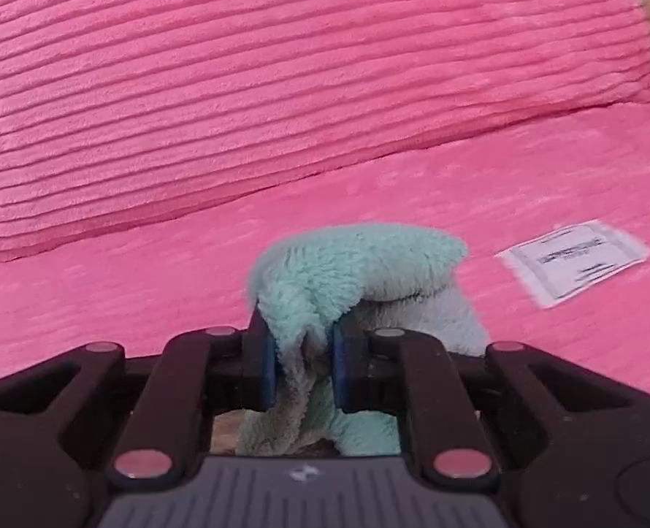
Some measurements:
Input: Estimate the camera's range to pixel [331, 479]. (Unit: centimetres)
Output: Close to 6.3 centimetres.
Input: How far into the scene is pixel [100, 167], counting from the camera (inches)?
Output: Pixel [100, 167] sits about 18.6 inches away.
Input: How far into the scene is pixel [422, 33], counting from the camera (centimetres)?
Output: Estimated at 50.1 centimetres.
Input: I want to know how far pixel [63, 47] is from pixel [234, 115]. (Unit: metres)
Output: 0.176 metres
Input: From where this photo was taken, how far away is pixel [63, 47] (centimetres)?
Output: The camera is 43.1 centimetres from pixel [63, 47].
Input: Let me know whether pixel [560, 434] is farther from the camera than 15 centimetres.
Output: nope
